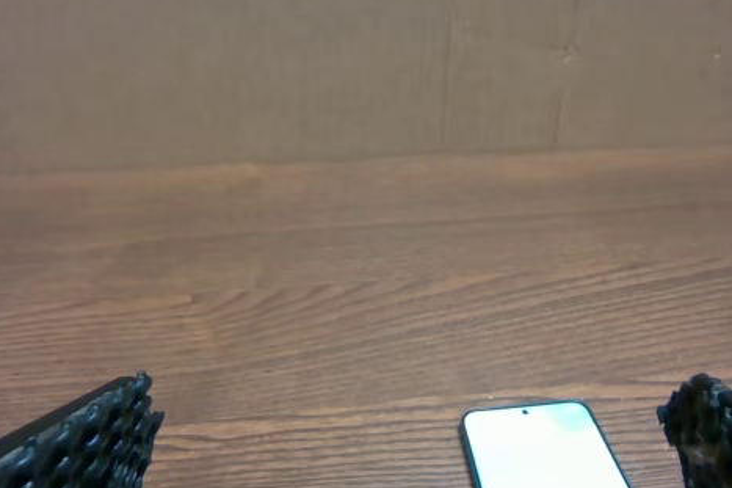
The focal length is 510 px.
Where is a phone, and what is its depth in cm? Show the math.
Pixel: (543, 462)
Opposite edges: (467, 454), (612, 454)
Size in the image = 612 - 467 = 145 px
Physical size ~ 7.7 cm
Distance from the camera = focal length * physical size / size in the image = 510 * 7.7 / 145 = 27.1 cm
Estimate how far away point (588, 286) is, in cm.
40.2
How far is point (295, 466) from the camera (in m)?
0.266
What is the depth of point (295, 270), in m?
0.418
